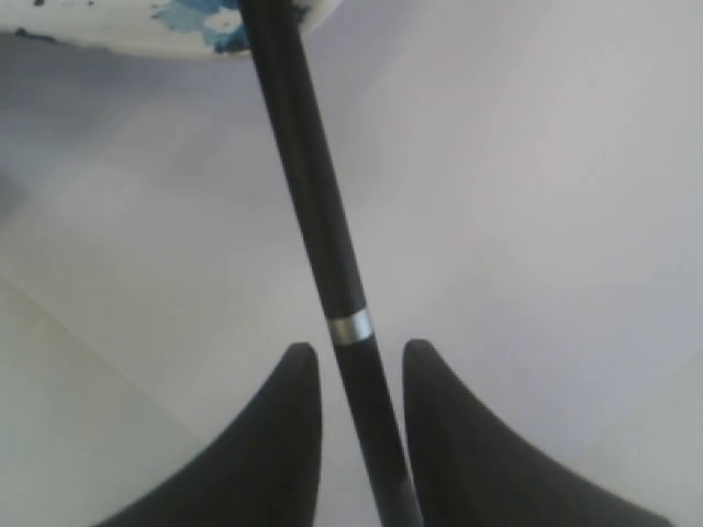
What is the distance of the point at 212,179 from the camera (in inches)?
6.06

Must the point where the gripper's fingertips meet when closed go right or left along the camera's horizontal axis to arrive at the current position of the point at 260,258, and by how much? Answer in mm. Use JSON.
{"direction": "left", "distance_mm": 28}

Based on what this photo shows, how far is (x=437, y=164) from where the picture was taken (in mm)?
156

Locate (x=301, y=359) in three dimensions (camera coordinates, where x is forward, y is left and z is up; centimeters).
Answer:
(10.8, 1.0, -2.4)

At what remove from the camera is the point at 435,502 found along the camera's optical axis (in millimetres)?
84

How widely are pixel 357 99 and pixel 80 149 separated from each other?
78 millimetres

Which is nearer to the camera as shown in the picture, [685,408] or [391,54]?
[391,54]

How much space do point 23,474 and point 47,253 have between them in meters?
0.07

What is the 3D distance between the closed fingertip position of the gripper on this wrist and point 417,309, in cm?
5.0

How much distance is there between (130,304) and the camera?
16.0 cm

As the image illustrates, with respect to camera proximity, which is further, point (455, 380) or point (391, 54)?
point (391, 54)

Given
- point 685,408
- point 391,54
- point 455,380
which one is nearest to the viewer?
point 455,380

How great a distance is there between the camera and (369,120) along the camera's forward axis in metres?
0.15

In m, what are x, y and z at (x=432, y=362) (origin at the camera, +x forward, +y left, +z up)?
(0.104, -0.016, -0.023)

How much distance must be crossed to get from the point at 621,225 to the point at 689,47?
0.05 m

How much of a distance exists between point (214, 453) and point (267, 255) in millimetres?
86

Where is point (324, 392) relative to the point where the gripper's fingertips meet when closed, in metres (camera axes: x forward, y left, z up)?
(0.049, 0.010, -0.014)

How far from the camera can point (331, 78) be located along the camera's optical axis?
0.15 meters

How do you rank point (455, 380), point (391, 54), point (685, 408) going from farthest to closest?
1. point (685, 408)
2. point (391, 54)
3. point (455, 380)

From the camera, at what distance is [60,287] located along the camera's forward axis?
0.16 metres

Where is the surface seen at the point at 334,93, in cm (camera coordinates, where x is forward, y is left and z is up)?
(15.1, 0.5, 4.1)

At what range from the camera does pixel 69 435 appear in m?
0.17

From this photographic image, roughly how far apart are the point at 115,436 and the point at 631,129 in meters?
0.18

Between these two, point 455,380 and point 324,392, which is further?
point 324,392

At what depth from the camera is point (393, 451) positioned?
0.11 meters

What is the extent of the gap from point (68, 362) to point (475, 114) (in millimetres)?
139

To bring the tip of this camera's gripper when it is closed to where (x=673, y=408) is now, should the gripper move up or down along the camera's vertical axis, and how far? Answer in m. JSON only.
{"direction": "down", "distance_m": 0.021}
